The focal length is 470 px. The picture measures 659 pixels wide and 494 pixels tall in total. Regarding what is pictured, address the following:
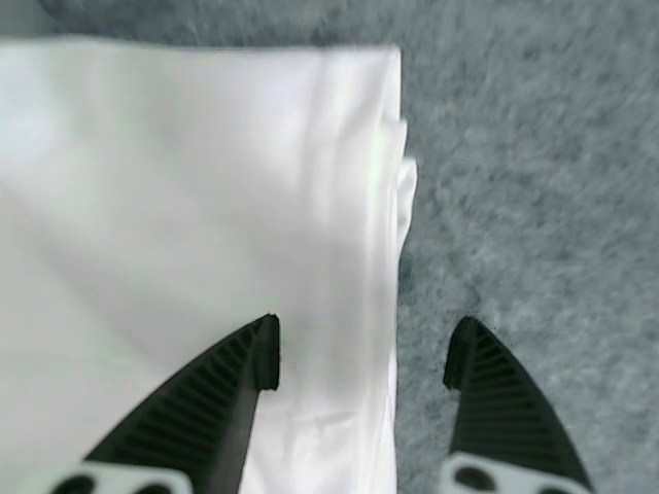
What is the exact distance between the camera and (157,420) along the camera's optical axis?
87mm

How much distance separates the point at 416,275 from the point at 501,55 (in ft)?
0.25

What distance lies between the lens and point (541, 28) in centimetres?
15.2

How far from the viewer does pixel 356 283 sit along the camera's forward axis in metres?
0.15

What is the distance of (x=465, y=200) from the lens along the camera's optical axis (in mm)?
150

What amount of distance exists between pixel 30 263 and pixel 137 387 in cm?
5.6

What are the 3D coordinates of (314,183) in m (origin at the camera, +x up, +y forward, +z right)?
(0.019, 0.151, -0.003)

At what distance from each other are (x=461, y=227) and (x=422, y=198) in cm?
1.6

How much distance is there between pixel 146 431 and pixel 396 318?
8.5 cm

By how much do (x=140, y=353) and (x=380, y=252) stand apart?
8.4cm

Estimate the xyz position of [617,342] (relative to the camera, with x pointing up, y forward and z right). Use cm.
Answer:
(-3.0, 14.4, 9.0)

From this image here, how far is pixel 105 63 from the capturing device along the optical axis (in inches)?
6.25

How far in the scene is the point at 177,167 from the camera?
0.514 ft

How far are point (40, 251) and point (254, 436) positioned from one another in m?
0.09

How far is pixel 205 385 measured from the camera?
0.321 feet

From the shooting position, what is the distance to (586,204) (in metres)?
0.15

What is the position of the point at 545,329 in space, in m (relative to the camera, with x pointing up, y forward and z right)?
(-0.027, 0.145, 0.068)

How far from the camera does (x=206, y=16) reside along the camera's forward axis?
16.0 centimetres
